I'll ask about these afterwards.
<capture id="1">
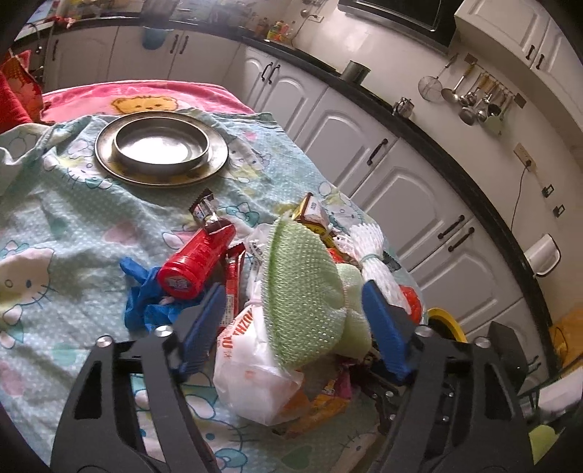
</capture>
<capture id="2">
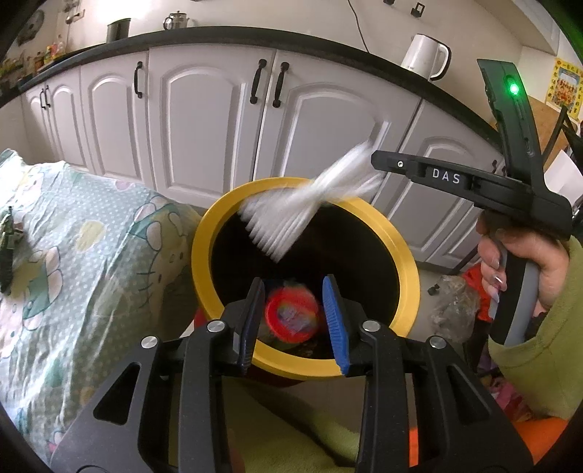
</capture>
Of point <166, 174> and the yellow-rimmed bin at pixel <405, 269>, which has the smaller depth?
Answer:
the yellow-rimmed bin at pixel <405, 269>
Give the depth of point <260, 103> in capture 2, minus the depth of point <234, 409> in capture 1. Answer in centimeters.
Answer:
42.0 cm
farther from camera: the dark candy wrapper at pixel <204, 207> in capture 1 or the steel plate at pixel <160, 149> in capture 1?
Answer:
the steel plate
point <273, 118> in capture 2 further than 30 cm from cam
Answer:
yes
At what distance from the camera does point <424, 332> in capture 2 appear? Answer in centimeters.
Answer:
75.8 cm
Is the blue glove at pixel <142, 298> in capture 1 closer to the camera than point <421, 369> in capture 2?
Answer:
no
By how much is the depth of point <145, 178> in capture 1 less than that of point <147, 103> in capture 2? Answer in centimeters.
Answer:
31.5 cm
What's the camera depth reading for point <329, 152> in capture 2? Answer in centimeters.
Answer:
60.4 cm
